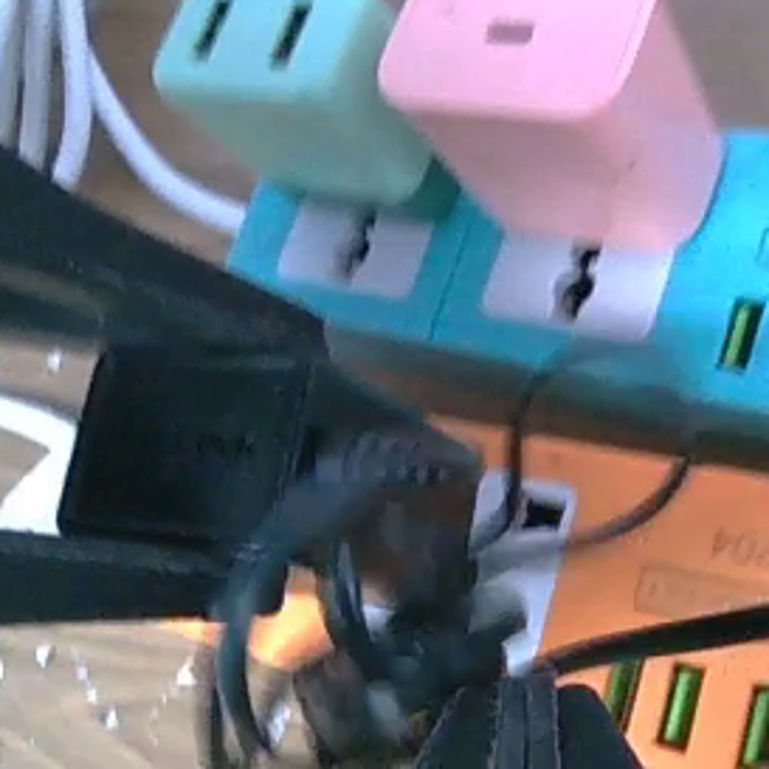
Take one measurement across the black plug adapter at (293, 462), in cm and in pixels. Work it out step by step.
Real size ≈ 5.4 cm
Edges: (81, 423), (474, 497)
Size in pixels = √((474 − 81)² + (497 − 423)²) = 400 px
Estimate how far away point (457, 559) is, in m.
0.16
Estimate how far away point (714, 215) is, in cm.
18.7
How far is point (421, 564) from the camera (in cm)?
15.1
